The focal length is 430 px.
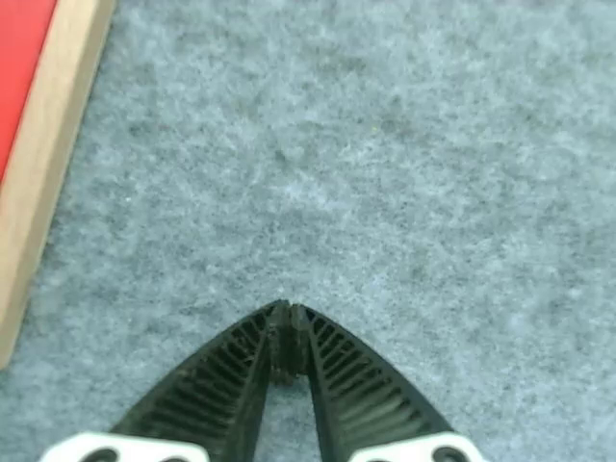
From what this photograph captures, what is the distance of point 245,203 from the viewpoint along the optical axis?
0.393 ft

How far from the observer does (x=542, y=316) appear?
12.6cm

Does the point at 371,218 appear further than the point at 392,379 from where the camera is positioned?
Yes

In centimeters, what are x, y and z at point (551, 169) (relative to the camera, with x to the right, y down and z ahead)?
(6.7, -1.8, 12.6)

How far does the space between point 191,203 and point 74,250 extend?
3.3 cm

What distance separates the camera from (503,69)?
4.95 inches

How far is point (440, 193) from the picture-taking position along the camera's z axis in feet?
0.407

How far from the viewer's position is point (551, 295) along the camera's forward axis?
0.126m

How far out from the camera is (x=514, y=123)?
0.411 feet

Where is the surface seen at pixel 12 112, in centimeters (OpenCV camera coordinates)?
(-7.5, -2.9, 10.7)

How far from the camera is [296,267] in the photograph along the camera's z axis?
121 millimetres

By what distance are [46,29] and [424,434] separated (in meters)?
0.126

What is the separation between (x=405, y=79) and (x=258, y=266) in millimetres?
67

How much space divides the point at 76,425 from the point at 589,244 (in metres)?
0.150

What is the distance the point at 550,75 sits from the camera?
127 millimetres

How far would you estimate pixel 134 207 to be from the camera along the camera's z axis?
0.117 metres

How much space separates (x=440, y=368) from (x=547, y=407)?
3.4cm

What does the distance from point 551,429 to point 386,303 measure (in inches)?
2.39

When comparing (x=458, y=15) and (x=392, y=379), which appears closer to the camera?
(x=392, y=379)

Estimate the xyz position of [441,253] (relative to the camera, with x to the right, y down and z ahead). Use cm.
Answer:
(3.5, 0.6, 12.4)
